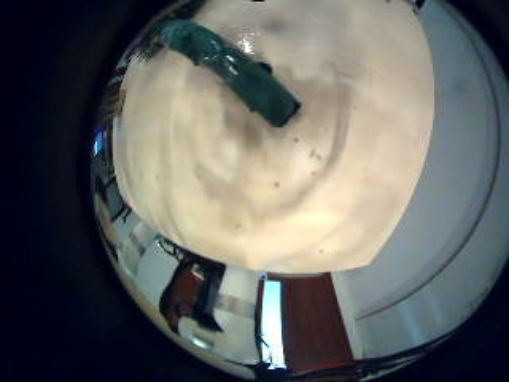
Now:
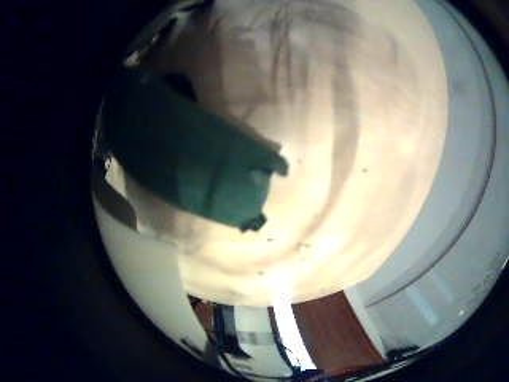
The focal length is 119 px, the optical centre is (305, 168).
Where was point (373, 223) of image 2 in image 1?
[362, 159]
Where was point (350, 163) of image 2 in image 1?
[343, 106]
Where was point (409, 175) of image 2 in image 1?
[388, 131]
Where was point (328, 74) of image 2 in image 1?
[334, 69]
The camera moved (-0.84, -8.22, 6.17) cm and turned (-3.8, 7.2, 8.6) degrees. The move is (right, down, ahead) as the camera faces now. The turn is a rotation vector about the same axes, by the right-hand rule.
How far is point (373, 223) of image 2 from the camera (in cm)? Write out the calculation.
Match in image 1: (362, 159)
Lens distortion: too large to triangulate
Estimated depth ≈ 9.5 cm
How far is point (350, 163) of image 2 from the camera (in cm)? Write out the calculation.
Match in image 1: (343, 106)
Lens distortion: too large to triangulate
Estimated depth ≈ 6.2 cm
